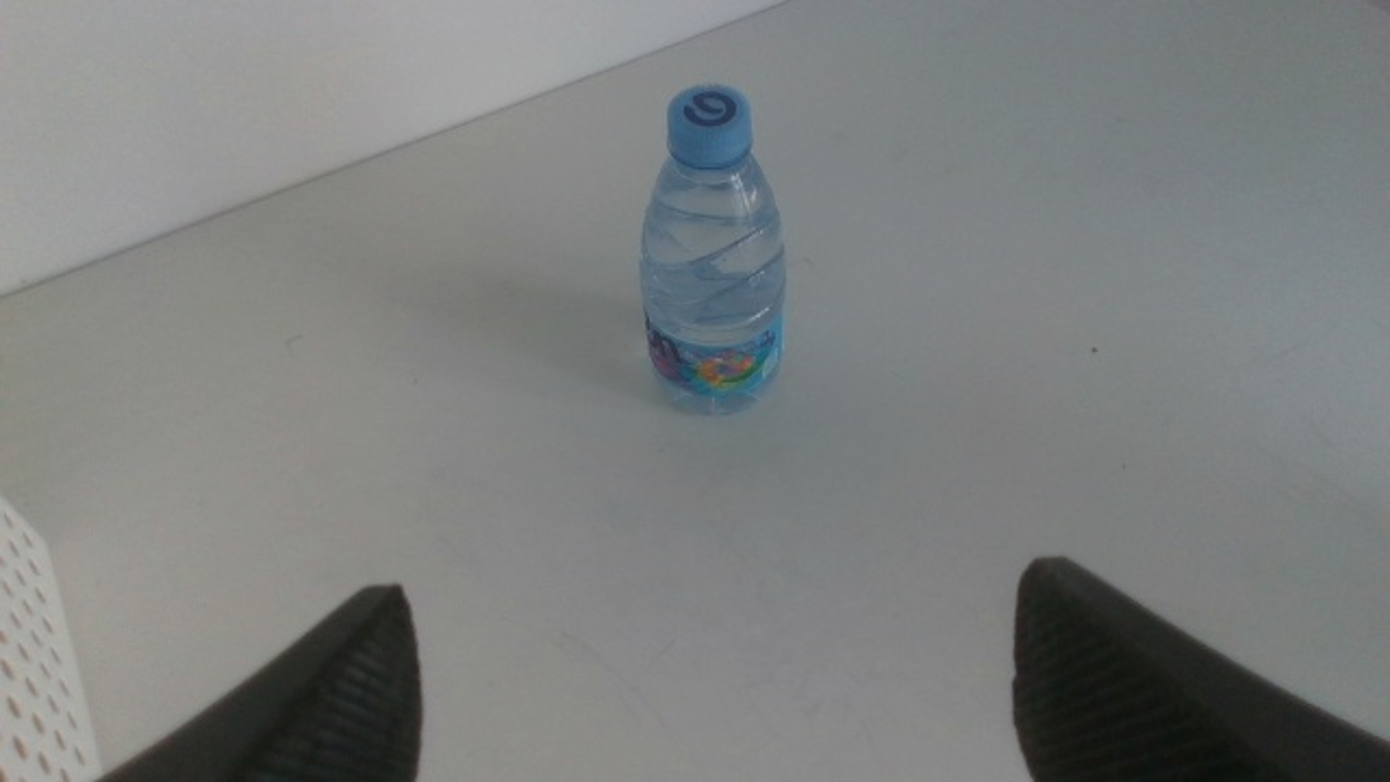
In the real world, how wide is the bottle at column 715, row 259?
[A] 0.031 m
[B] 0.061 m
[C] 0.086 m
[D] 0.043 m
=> [B] 0.061 m
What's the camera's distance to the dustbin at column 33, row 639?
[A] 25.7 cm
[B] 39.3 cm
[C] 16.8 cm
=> [B] 39.3 cm
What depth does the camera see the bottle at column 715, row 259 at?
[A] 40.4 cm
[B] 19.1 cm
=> [A] 40.4 cm
